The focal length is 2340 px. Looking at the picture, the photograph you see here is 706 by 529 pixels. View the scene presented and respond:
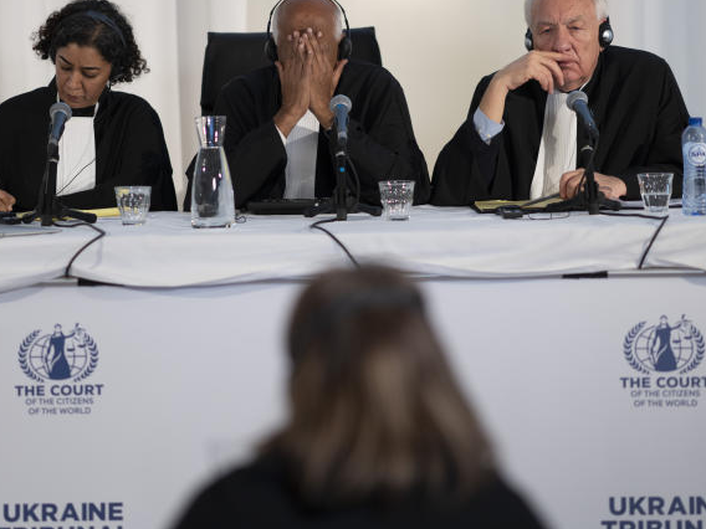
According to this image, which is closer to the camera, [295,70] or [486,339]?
[486,339]

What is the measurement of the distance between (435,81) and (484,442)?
7658 millimetres

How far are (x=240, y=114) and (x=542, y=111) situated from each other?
0.94 metres

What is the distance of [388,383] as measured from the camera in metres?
1.83

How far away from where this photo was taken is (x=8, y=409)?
510cm

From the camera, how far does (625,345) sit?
16.8 feet

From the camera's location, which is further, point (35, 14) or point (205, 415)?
point (35, 14)

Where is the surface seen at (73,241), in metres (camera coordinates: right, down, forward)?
(-0.61, -0.05, 5.13)

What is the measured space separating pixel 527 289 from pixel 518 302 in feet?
0.11

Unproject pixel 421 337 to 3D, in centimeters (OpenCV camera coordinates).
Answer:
(5, 6, 187)

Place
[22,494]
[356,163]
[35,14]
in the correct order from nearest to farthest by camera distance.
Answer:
[22,494] < [356,163] < [35,14]

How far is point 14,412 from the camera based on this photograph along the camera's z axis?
509 centimetres

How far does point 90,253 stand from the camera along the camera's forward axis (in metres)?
5.10

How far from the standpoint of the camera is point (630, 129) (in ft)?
22.6

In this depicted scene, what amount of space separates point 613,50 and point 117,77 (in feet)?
5.15

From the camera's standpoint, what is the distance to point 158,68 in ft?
29.6

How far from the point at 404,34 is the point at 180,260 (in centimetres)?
448

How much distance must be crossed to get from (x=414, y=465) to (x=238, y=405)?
3295mm

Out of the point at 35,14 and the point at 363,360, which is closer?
the point at 363,360

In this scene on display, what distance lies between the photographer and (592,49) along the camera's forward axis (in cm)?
694

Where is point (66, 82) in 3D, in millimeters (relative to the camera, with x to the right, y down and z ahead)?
(-880, -559, 7197)

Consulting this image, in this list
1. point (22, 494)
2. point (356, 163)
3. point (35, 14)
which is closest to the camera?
point (22, 494)

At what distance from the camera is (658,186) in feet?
18.2
